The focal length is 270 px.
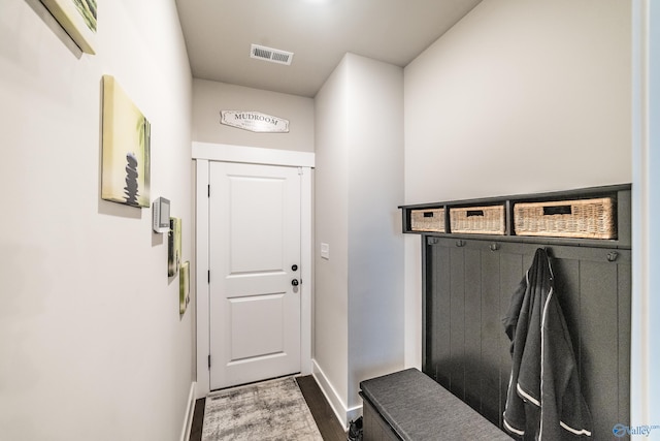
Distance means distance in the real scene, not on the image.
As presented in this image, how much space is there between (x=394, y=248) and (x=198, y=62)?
2176mm

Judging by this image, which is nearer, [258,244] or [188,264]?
[188,264]

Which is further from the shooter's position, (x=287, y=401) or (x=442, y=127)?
(x=287, y=401)

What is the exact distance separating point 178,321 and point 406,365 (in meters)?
1.72

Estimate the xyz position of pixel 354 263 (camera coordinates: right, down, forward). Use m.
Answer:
(0.18, 0.33, 2.04)

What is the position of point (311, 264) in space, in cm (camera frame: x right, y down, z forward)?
(-18, 45, 275)

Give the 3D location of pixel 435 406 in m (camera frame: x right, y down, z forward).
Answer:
(0.58, 1.01, 1.47)

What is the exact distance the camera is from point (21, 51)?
0.41 m

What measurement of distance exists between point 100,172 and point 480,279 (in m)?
1.76

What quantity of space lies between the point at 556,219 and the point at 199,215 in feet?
8.03

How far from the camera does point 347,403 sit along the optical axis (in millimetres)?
2004

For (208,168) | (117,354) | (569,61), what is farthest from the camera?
(208,168)

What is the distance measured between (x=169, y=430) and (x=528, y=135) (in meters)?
2.35

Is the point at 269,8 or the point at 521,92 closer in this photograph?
the point at 521,92

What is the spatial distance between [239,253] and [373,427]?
1.71m

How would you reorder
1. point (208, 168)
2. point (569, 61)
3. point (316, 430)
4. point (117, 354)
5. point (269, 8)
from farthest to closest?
point (208, 168) > point (316, 430) > point (269, 8) > point (569, 61) > point (117, 354)

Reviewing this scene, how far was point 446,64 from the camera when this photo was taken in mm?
1862

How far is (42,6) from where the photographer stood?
1.48 feet

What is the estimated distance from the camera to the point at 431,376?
1.87 m

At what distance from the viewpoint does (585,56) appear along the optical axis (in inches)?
44.9

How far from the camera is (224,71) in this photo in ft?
7.57

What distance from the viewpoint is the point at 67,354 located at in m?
0.53

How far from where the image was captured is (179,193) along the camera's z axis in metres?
1.80
